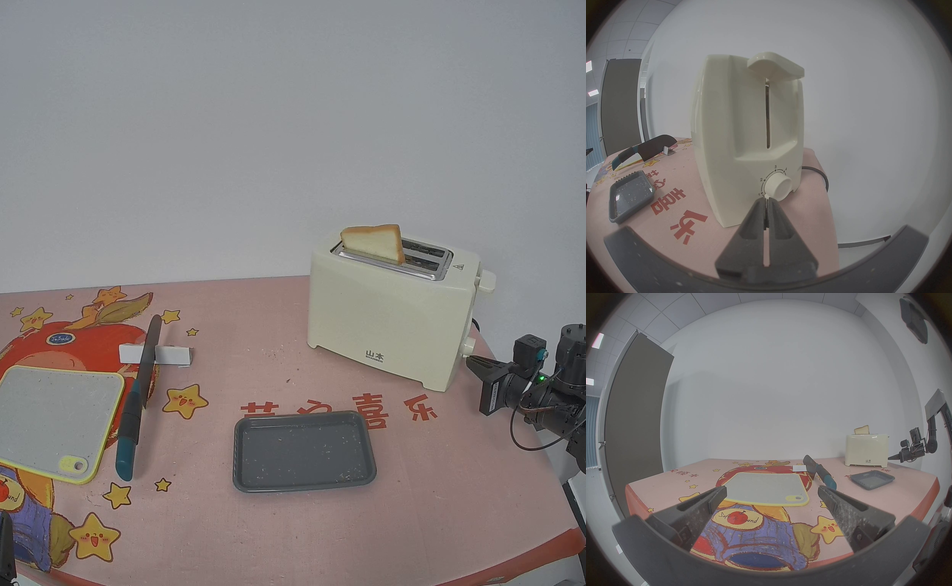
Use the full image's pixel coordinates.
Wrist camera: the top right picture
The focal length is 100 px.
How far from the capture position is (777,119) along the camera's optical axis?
0.097m

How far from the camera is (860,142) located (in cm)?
28.6

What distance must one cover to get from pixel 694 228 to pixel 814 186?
17.7 centimetres

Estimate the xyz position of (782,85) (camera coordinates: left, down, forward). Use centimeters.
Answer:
(-1.4, -6.2, 9.3)

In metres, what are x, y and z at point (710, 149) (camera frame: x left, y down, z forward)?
(0.039, 0.002, 0.061)

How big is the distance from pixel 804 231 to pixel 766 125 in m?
0.113

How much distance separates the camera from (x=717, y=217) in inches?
3.31

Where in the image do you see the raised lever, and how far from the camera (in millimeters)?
[775, 67], 62 millimeters

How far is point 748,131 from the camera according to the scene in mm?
76

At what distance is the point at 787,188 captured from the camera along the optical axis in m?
0.096

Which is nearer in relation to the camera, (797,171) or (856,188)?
(797,171)

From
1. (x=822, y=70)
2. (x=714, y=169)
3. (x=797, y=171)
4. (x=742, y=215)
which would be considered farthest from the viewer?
(x=822, y=70)

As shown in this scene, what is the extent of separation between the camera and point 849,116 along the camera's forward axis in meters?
0.281

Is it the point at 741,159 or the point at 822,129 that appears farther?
the point at 822,129

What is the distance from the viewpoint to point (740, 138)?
7.4 centimetres

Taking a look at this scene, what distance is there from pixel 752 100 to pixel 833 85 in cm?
34.4

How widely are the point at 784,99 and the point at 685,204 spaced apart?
18.6cm

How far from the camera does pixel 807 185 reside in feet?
0.511
